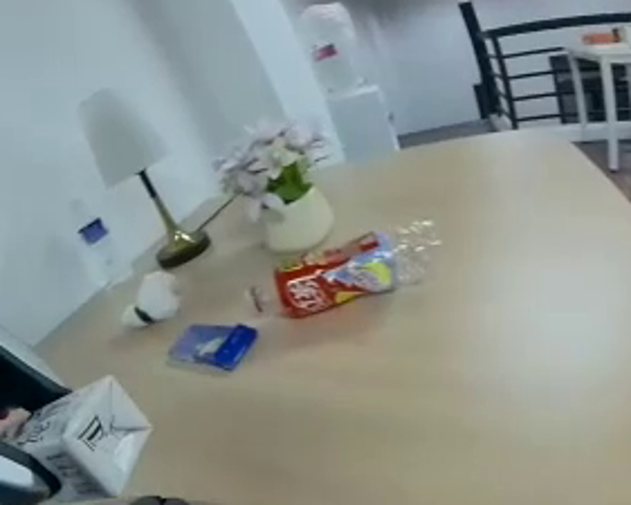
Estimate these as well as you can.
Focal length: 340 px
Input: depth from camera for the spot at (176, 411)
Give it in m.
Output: 0.296m
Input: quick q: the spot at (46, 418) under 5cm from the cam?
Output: nope
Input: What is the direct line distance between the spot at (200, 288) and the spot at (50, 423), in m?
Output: 0.442m
